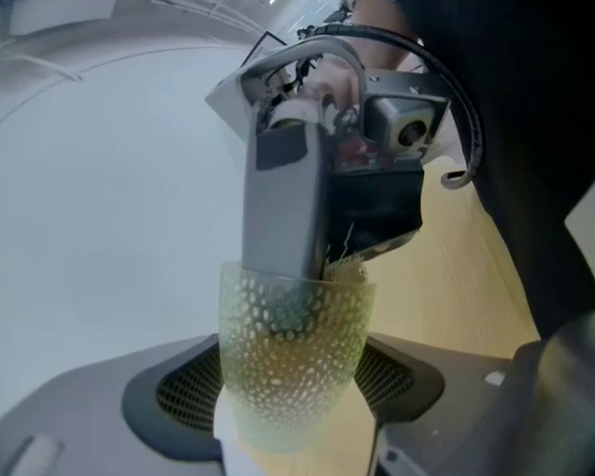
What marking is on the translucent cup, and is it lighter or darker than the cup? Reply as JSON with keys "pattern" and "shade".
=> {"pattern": "spots", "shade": "lighter"}
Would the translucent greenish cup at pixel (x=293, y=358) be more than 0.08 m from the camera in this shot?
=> No.
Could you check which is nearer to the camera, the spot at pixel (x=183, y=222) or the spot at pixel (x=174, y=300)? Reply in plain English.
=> The spot at pixel (x=174, y=300) is the nearer one.
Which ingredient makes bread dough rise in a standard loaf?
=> Yeast
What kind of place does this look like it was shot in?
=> Indoors, in a bright white room
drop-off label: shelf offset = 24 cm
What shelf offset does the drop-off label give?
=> The shelf offset is 24 cm.
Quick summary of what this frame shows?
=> A wide-angle gripper view of a translucent, pale-spotted cup between two dark ribbed fingers, with another grey gripper-like device reaching down to it and a person's arm behind.
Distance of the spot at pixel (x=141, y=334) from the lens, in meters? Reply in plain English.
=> The spot at pixel (x=141, y=334) sits about 0.277 m away.
